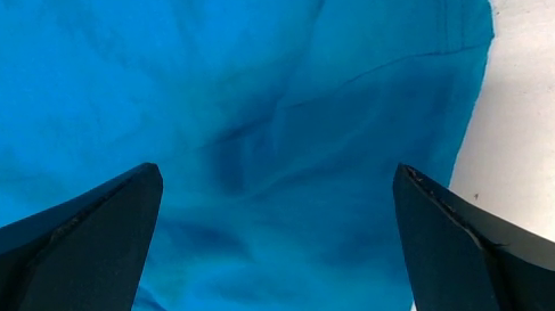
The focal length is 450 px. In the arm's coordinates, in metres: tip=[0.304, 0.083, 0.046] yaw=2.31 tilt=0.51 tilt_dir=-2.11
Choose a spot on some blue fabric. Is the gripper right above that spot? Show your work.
Blue fabric: pixel (215, 17)
Going straight down, the gripper lands at: (293, 135)
Offset right in the picture ≈ -0.029 m
Offset up in the picture ≈ 0.047 m
Picture right, in the arm's axes = (cos(yaw), sin(yaw)) = (cos(2.31), sin(2.31)) = (-0.674, 0.739)
Picture up, in the arm's axes = (-sin(yaw), cos(yaw)) = (-0.739, -0.674)
Move = offset right * picture right + offset up * picture up = -0.029 * (-0.674, 0.739) + 0.047 * (-0.739, -0.674) = (-0.015, -0.053) m
Goal = tip + move = (0.304, 0.083) + (-0.015, -0.053) = (0.289, 0.030) m
Length of the move = sqrt((-0.015)^2 + (-0.053)^2) = 0.055 m
Lined up (within 0.02 m)? 0.055 >= 0.02, so no
